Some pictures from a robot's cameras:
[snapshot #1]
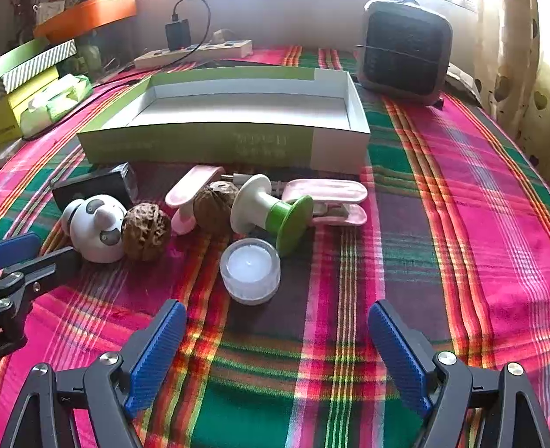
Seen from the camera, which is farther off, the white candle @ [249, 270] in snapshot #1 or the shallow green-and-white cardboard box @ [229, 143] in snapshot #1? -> The shallow green-and-white cardboard box
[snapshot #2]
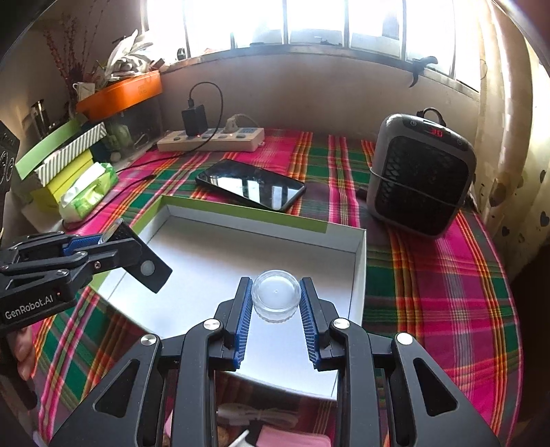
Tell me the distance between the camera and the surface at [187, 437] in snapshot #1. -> 79 mm
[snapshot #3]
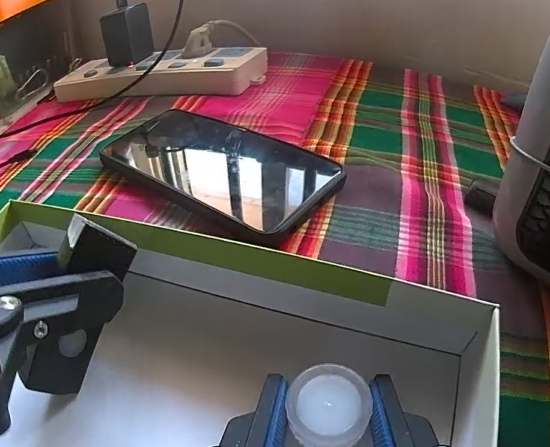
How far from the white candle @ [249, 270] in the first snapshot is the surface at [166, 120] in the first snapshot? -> 212 mm
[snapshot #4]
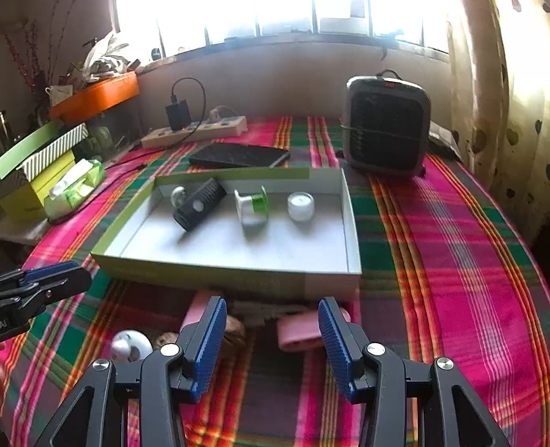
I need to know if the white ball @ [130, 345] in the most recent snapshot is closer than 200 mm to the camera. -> Yes
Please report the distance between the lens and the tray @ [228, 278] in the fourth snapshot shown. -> 169 mm
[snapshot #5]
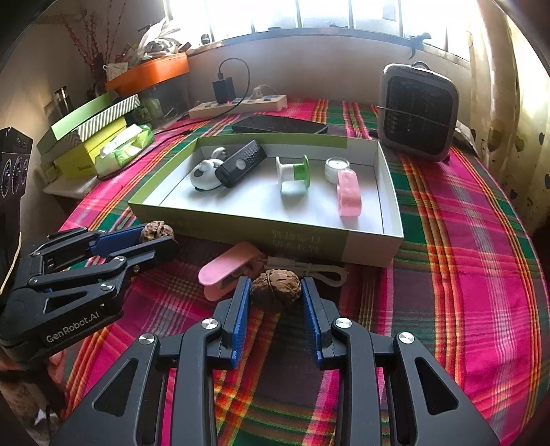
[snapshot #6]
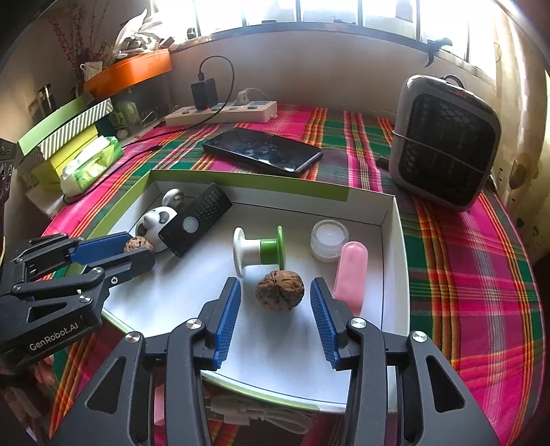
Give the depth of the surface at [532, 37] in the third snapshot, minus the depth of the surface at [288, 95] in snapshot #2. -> -123 mm
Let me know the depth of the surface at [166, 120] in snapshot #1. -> 251 mm
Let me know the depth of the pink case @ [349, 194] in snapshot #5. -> 167 mm
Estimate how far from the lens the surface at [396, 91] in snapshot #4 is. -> 236 mm
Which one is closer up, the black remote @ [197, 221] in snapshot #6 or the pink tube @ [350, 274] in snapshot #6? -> The pink tube
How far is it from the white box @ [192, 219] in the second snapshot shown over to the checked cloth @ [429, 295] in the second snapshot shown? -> 287 mm
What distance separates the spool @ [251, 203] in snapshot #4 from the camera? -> 230 mm
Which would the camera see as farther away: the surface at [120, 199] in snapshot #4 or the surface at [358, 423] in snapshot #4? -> The surface at [120, 199] in snapshot #4
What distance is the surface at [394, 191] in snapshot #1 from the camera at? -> 175 mm
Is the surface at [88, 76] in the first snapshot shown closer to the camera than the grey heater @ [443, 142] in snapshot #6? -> No
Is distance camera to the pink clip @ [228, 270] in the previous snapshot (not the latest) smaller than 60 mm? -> No
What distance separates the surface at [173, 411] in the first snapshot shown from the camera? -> 87 mm
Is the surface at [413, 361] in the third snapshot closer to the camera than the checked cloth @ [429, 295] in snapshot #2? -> Yes
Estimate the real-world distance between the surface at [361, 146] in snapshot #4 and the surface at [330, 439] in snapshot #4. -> 314 mm
